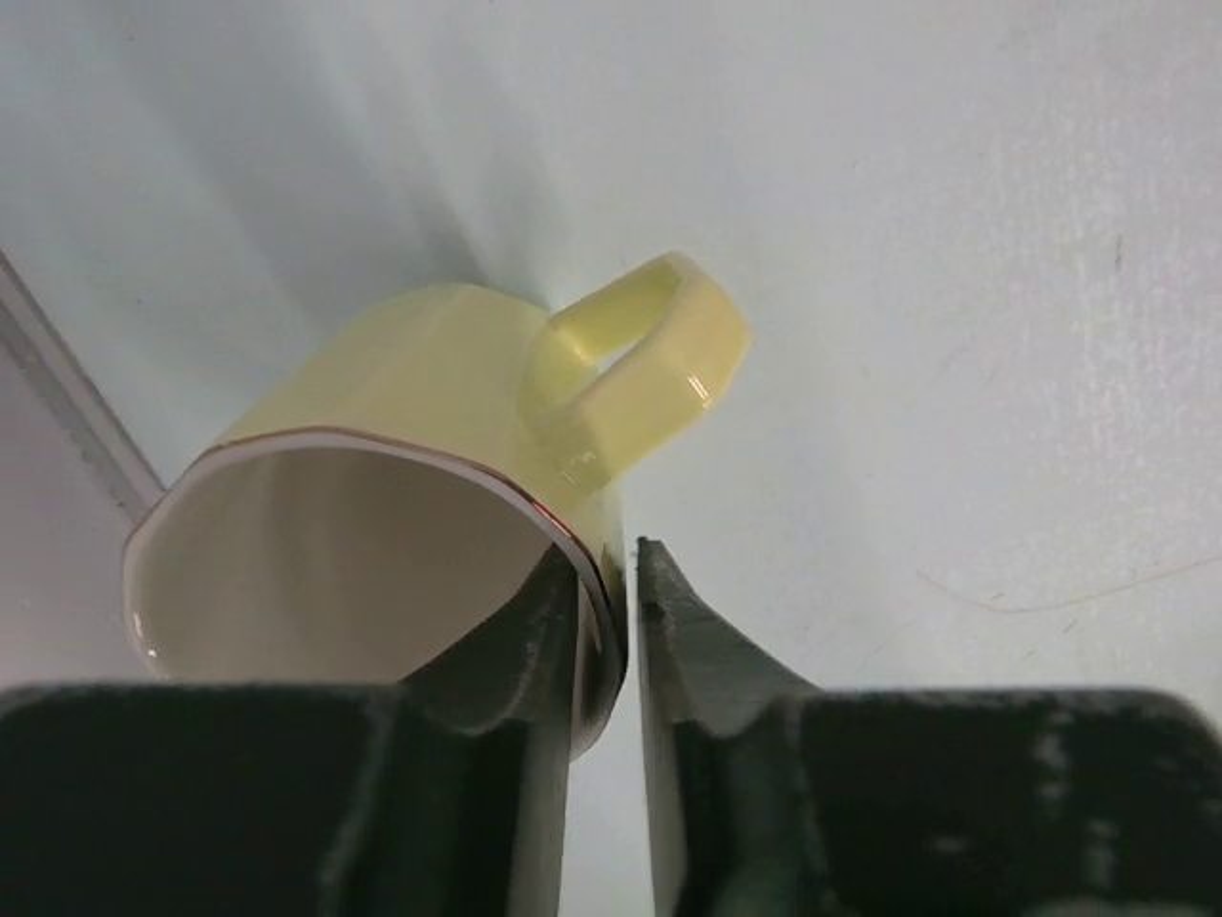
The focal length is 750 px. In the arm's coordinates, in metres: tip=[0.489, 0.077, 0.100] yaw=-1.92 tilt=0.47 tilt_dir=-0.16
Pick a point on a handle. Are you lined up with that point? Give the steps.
Handle: pixel (684, 335)
Spot straight below the gripper: (608, 553)
Error right in the picture: about 0.015 m
Error up in the picture: about 0.048 m
Picture right, in the arm's axes = (cos(yaw), sin(yaw)) = (cos(-1.92), sin(-1.92)) = (-0.342, -0.940)
Picture up, in the arm's axes = (-sin(yaw), cos(yaw)) = (0.940, -0.342)
Move = error right * picture right + error up * picture up = 0.015 * (-0.342, -0.940) + 0.048 * (0.940, -0.342) = (0.040, -0.031) m
Target = tip + move = (0.489, 0.077) + (0.040, -0.031) = (0.529, 0.046) m
Distance to move = sqrt(0.040^2 + (-0.031)^2) = 0.051 m
Lined up (within 0.02 m)? 0.051 >= 0.02, so no
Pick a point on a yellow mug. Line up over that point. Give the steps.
Yellow mug: pixel (329, 507)
Spot straight below the gripper: (608, 553)
Error right in the picture: about -0.067 m
Error up in the picture: about -0.001 m
Picture right, in the arm's axes = (cos(yaw), sin(yaw)) = (cos(-1.92), sin(-1.92)) = (-0.342, -0.940)
Picture up, in the arm's axes = (-sin(yaw), cos(yaw)) = (0.940, -0.342)
Move = error right * picture right + error up * picture up = -0.067 * (-0.342, -0.940) + (-0.001) * (0.940, -0.342) = (0.022, 0.063) m
Target = tip + move = (0.489, 0.077) + (0.022, 0.063) = (0.511, 0.140) m
Distance to move = sqrt(0.022^2 + 0.063^2) = 0.067 m
Lined up before the move (within 0.02 m)? 0.067 >= 0.02, so no
